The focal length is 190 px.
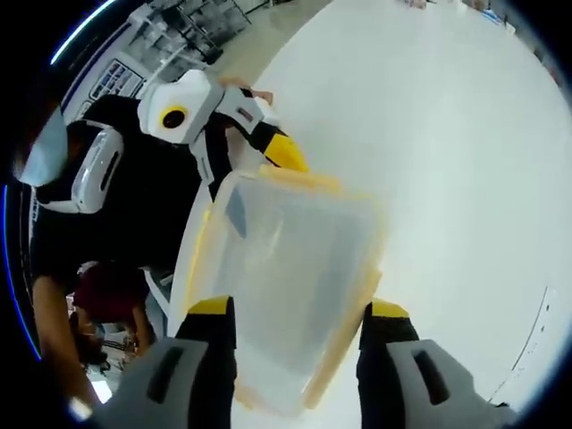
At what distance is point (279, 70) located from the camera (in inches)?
11.38

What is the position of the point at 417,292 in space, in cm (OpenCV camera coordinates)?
(11.8, 7.2, 14.5)

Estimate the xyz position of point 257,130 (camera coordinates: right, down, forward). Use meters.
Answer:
(-0.034, -0.078, 0.153)

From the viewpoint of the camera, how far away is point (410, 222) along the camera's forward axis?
163 mm

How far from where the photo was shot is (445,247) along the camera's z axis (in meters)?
0.144

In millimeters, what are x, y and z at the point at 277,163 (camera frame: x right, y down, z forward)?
(-16, -48, 158)

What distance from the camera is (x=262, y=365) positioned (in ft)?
0.596

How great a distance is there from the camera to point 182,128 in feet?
0.513

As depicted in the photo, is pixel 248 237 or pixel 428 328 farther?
pixel 248 237

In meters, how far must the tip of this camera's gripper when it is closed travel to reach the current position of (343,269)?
0.062

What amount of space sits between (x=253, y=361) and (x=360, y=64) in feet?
1.552

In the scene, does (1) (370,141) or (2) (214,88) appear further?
(1) (370,141)

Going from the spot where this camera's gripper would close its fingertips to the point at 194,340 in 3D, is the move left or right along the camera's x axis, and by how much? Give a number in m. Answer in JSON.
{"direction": "left", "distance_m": 0.053}

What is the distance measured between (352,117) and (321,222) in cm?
14.2

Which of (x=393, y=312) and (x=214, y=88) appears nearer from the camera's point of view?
(x=393, y=312)

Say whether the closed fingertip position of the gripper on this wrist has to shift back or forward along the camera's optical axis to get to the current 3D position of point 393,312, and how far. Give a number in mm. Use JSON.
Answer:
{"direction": "back", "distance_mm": 47}

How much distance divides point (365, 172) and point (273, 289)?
6.41 inches

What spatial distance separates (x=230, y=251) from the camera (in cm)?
23.2

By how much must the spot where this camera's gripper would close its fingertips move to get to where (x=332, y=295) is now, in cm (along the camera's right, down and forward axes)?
(2.5, 2.2, 4.9)

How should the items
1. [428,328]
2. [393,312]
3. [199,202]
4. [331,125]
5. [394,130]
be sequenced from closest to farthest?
[393,312]
[428,328]
[394,130]
[331,125]
[199,202]

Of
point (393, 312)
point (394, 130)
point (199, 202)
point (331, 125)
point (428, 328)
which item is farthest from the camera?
point (199, 202)

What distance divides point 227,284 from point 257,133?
0.184 meters

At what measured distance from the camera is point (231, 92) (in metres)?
0.157

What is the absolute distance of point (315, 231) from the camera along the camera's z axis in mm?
197

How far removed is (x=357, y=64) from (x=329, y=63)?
53mm

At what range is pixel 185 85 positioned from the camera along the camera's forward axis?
0.121m

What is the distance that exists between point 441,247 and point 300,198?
0.527 feet
